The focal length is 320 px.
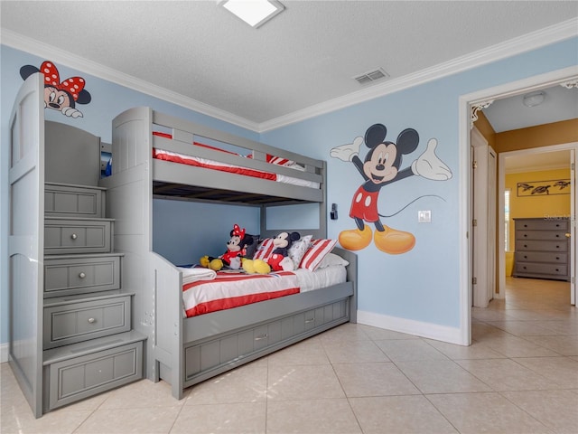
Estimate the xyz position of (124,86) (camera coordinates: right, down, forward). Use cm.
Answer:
(-150, -118, 290)

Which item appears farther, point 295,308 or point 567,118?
point 567,118

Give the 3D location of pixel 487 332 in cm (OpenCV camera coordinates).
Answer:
(183, 106, 295)

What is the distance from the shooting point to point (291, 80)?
3.04 m

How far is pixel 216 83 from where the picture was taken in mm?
3072

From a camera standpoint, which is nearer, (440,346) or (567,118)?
(440,346)

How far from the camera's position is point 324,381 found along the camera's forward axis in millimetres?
1988

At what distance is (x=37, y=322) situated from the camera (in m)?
1.61

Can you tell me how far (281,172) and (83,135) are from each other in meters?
1.65

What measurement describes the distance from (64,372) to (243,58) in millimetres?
2452

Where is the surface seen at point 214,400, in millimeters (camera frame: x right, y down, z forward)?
(-412, 1016, 1766)

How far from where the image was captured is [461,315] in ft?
8.70

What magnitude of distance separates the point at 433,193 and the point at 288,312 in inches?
64.0

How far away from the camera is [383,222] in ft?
10.2

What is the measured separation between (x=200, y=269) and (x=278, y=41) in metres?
1.76

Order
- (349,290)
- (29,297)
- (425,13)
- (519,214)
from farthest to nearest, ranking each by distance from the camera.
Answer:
(519,214) → (349,290) → (425,13) → (29,297)

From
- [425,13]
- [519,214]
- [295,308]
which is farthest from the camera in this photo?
[519,214]

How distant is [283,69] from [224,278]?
1862 millimetres

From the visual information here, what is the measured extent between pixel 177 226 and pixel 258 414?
2.16 meters

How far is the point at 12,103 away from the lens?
7.64 ft

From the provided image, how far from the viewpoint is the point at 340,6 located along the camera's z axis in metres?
2.02

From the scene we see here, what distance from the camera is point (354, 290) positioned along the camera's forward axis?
3.22 meters
